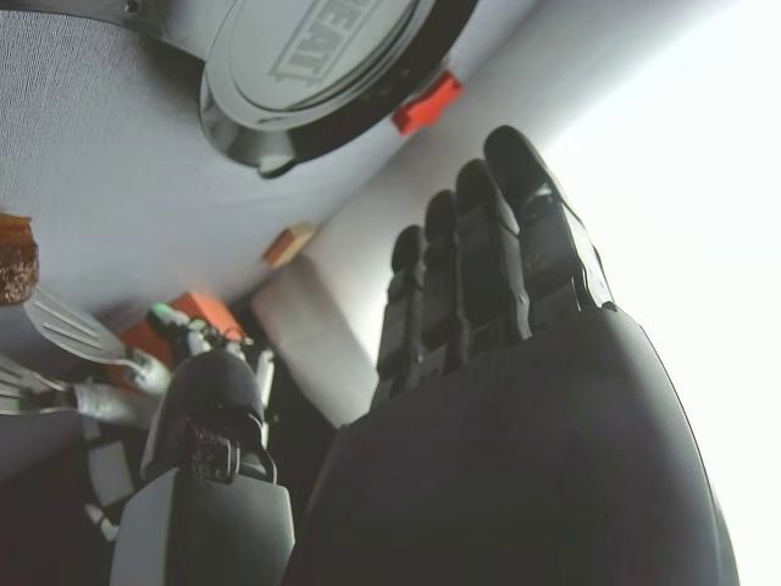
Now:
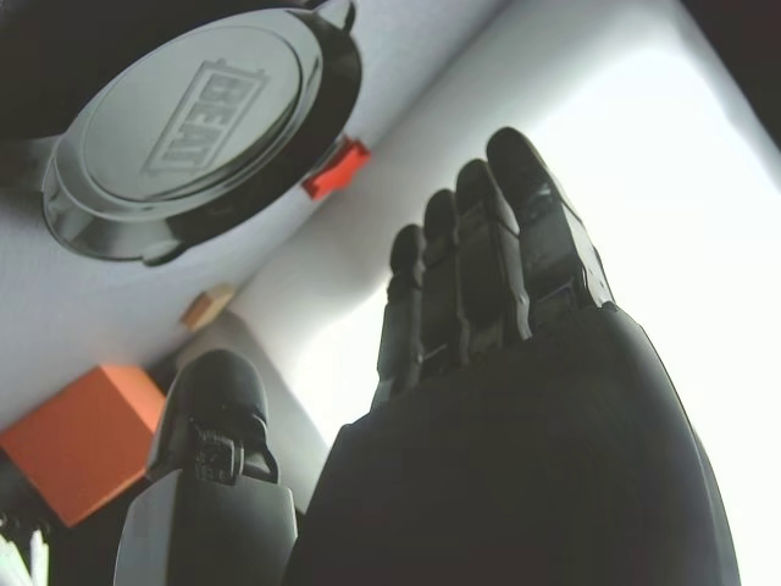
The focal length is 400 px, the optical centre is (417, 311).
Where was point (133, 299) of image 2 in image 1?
[231, 223]
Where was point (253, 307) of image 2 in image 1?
[326, 250]
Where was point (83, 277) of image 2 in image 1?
[198, 188]
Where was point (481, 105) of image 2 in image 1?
[583, 37]
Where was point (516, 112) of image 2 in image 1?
[621, 46]
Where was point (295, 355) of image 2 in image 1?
[362, 299]
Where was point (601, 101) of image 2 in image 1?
[716, 35]
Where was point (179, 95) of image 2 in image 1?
out of view
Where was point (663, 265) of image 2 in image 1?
[765, 219]
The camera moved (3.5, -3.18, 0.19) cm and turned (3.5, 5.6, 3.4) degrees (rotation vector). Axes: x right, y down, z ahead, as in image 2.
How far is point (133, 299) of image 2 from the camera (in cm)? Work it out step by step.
In image 1: (231, 223)
Lens distortion: small
Without the rotation = (231, 223) rotated by (-3.5, -5.6, -3.4) degrees = (179, 257)
Shift in x = 179 − 133 = 46 px
Pixels from centre = 179 − 417 = -238 px
Depth = (focal length × move right − pixels from centre × move ahead) ÷ shift = (400 × 3.5 − (-238) × 0.19) ÷ 46 = (1400 − (-45.22)) ÷ 46 = 1445.22 ÷ 46 = 31.4 cm
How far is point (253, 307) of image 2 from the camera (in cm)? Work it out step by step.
In image 1: (326, 250)
Lens distortion: small
Without the rotation = (326, 250) rotated by (-3.5, -5.6, -3.4) degrees = (282, 280)
Shift in x = 282 − 253 = 29 px
Pixels from centre = 282 − 417 = -135 px
Depth = (focal length × move right − pixels from centre × move ahead) ÷ shift = (400 × 3.5 − (-135) × 0.19) ÷ 29 = (1400 − (-25.65)) ÷ 29 = 1425.65 ÷ 29 = 49.2 cm
